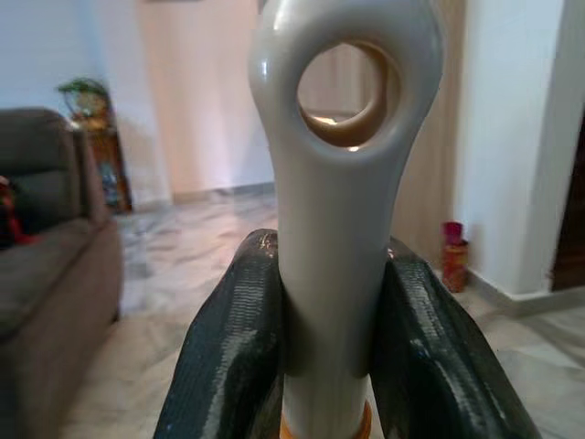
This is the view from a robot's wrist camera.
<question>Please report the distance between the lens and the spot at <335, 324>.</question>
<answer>7.1 cm</answer>
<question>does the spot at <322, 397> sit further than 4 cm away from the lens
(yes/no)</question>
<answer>Yes</answer>
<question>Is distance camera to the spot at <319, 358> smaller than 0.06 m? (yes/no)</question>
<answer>No</answer>
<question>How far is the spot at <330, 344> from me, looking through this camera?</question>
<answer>7.3 cm</answer>
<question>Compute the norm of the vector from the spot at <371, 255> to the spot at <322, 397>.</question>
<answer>3.7 cm</answer>
